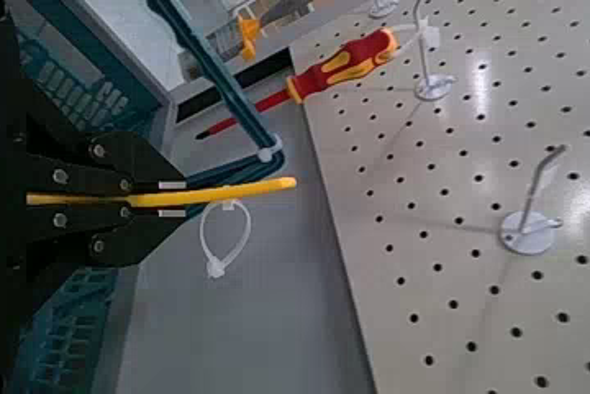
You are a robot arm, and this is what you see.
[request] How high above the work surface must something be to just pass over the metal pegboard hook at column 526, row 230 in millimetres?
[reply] 114
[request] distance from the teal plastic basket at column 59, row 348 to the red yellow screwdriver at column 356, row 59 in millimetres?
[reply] 293
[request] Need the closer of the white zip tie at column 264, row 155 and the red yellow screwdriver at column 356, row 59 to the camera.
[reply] white zip tie
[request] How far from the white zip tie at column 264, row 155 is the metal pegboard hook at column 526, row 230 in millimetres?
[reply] 189
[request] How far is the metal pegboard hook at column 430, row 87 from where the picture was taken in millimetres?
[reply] 352
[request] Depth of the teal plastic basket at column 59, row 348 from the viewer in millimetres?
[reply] 220
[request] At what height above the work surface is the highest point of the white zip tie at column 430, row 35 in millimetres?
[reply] 100
